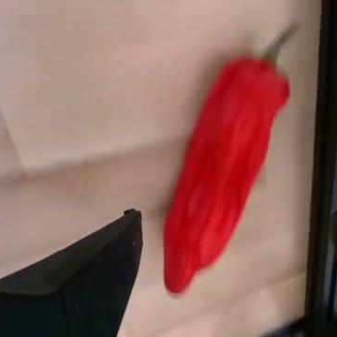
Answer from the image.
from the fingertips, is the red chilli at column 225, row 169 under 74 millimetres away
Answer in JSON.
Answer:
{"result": true}
